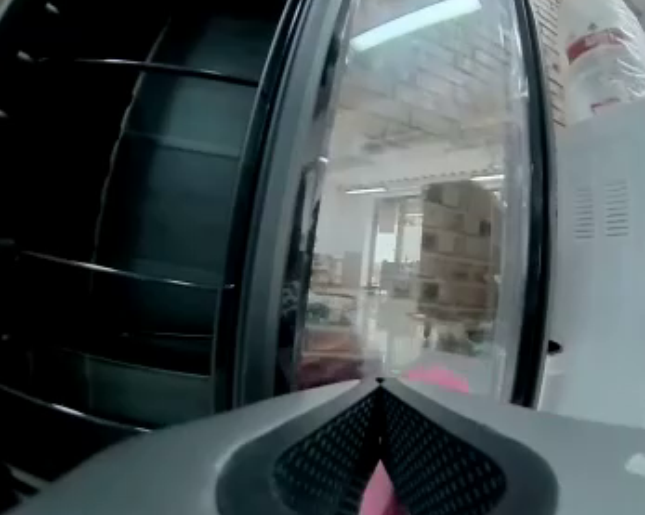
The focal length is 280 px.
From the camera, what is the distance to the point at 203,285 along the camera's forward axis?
484 mm

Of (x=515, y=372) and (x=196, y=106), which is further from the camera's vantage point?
(x=196, y=106)

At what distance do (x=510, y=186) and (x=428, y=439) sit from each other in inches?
13.21

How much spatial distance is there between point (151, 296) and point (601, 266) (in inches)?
34.43

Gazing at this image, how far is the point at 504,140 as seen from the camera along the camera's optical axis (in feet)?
0.958

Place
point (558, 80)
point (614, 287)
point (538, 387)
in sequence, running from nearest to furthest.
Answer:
point (538, 387), point (614, 287), point (558, 80)

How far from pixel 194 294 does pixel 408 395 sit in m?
0.465

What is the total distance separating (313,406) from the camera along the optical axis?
88 millimetres

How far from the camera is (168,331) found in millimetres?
466

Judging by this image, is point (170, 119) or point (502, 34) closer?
point (502, 34)

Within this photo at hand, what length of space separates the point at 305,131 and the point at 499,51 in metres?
0.376

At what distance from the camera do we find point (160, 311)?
468 millimetres

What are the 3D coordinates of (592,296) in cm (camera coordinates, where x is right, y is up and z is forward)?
(56.4, -9.2, 42.5)

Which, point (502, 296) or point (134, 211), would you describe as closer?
point (502, 296)

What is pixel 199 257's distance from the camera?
0.485 m

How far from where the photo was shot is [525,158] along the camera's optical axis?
30.0cm

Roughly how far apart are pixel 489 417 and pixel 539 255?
32.8 centimetres

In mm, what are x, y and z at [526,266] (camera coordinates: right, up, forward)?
(258, -14, 297)

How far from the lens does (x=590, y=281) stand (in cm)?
43.3

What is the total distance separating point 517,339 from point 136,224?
0.620 m

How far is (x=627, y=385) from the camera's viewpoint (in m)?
0.317

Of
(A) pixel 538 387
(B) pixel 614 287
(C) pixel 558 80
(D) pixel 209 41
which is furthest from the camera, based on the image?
(C) pixel 558 80

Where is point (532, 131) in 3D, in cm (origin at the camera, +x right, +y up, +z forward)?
(28.8, 18.0, 30.0)
